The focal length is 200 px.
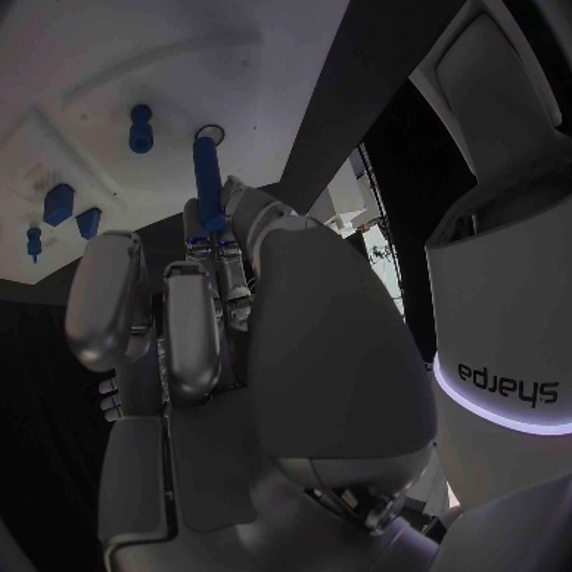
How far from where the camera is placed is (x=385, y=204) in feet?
3.696

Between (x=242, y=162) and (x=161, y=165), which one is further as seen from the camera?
(x=242, y=162)

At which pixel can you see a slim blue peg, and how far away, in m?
(207, 183), 0.111 m

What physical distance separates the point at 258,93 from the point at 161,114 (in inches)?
2.47

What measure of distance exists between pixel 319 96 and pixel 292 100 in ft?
0.080

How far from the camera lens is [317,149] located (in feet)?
0.685

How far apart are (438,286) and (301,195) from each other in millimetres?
237

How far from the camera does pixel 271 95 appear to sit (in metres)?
0.113

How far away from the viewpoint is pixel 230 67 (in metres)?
0.078

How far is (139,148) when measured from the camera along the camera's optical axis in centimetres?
7.4

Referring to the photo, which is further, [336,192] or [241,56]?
[336,192]

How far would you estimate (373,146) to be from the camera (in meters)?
1.084

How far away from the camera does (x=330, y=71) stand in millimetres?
110

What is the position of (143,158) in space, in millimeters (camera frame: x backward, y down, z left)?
(-105, -71, 99)

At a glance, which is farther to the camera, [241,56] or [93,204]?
[93,204]

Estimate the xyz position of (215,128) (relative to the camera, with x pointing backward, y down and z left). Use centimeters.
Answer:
(-11.4, -8.7, 4.7)

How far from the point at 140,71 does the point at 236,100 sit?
62 mm

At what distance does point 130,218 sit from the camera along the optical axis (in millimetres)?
161
